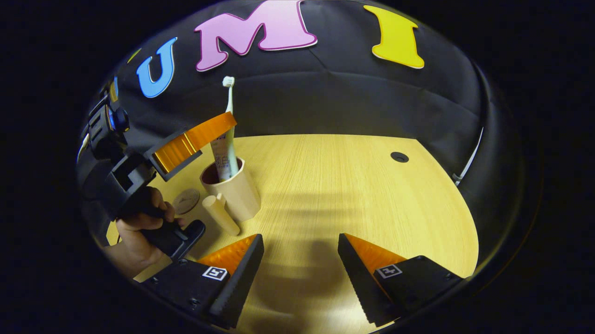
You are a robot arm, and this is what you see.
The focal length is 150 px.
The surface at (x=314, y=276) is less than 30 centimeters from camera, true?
yes
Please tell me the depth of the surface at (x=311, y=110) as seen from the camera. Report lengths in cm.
about 41.5 centimeters
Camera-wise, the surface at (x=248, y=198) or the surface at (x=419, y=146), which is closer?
the surface at (x=248, y=198)
